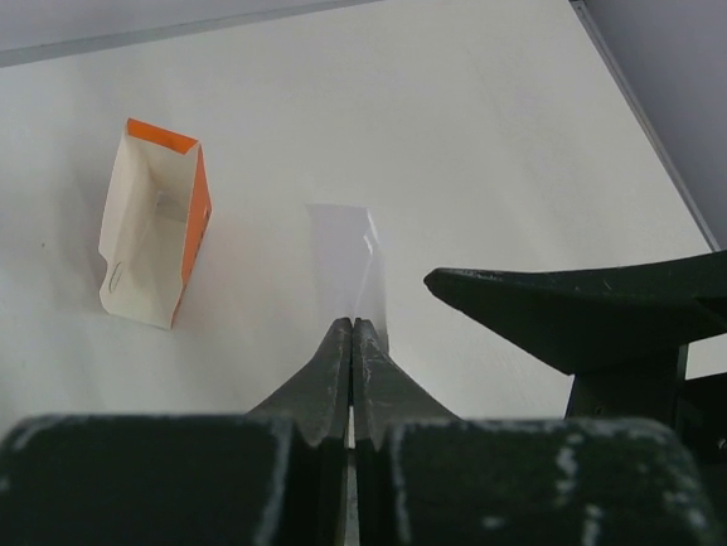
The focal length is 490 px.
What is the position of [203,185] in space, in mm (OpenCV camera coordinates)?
(-133, -72, 408)

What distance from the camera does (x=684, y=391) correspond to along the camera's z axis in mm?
171

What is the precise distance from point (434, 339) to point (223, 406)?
22.2cm

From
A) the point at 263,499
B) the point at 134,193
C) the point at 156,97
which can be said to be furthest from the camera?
the point at 156,97

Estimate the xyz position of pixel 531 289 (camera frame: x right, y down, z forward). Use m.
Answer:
(0.061, 0.006, 0.181)

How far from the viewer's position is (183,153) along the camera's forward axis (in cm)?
36.1

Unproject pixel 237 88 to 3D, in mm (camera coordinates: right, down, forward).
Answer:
(-136, -199, 529)

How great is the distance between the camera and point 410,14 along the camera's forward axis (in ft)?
2.07

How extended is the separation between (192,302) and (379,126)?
0.948 feet

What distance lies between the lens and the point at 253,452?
0.109 ft

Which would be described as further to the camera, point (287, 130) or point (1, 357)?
point (287, 130)

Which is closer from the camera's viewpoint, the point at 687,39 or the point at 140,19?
the point at 140,19

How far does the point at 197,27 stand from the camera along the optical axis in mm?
536

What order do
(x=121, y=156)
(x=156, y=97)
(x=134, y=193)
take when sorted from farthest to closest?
(x=156, y=97), (x=134, y=193), (x=121, y=156)

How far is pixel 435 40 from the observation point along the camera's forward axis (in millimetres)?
631

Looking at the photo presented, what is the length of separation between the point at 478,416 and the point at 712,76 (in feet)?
1.90

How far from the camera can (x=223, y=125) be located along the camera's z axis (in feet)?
1.68

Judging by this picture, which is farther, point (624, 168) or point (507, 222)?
point (624, 168)

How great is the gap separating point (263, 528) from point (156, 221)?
0.47m

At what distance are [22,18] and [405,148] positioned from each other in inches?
15.67

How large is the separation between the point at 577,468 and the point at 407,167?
553mm

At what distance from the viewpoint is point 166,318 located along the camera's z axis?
0.45 m

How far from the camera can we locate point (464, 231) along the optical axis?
56.8 centimetres
